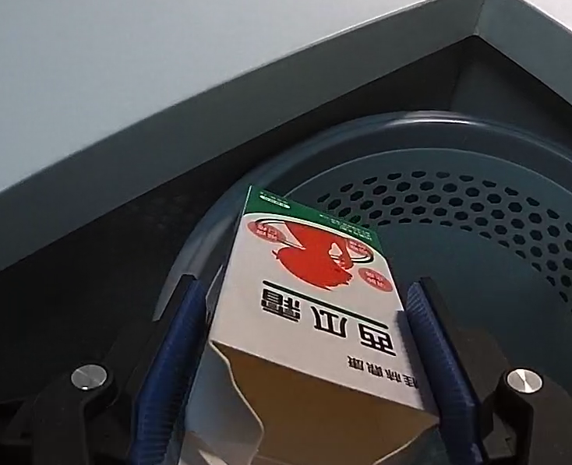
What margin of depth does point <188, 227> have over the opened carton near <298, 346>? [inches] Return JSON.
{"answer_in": 5.3}
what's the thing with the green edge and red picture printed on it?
It's a small cardboard package with Chinese writing on it, open at one end.
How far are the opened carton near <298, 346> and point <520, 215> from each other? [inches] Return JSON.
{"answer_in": 9.1}
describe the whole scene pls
A gripper with two dark, blue-lined fingers has a white box with Chinese text, a green band and a red design between them. Behind it is a round, dark grey container with rows of holes. A pale, flat surface with an angled edge runs across the top.
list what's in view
printed box, gripper fingers, round perforated container, pale flat surface
